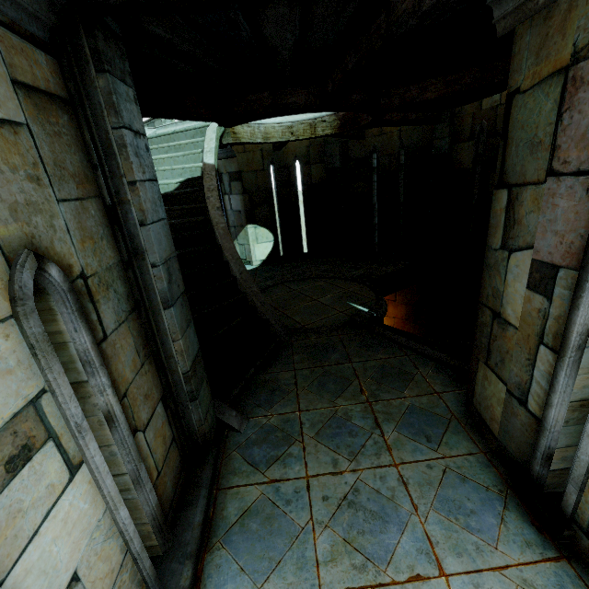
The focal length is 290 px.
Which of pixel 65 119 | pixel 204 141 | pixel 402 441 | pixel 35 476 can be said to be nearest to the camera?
pixel 35 476

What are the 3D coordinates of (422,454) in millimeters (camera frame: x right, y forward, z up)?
(1384, 3176, -1722)

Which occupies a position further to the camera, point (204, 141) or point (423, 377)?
point (204, 141)

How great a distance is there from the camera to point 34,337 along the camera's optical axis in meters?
1.40

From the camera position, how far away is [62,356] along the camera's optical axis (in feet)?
5.66

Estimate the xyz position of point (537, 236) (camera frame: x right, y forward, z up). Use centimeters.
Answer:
(187, 226, 45)

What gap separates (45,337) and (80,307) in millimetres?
305

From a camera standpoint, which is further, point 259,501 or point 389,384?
point 389,384

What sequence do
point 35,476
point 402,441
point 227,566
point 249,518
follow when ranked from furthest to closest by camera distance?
point 402,441 > point 249,518 > point 227,566 > point 35,476

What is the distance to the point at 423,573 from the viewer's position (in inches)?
88.3

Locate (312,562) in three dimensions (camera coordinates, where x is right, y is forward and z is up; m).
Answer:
(0.14, 2.38, -2.17)

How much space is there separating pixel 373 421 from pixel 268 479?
1432 millimetres

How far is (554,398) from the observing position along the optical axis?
7.35ft

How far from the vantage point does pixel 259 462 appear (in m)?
3.29

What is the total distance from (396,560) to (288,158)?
10.6 m

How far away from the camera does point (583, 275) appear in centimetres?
192

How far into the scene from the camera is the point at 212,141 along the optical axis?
256 inches

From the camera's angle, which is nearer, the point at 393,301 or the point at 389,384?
the point at 389,384

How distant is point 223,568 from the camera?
2.40 metres

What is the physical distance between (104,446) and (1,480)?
817 mm

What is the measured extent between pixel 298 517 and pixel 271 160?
1016 cm

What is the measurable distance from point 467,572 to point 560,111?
3.37 metres

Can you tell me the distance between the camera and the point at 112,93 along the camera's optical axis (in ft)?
6.96
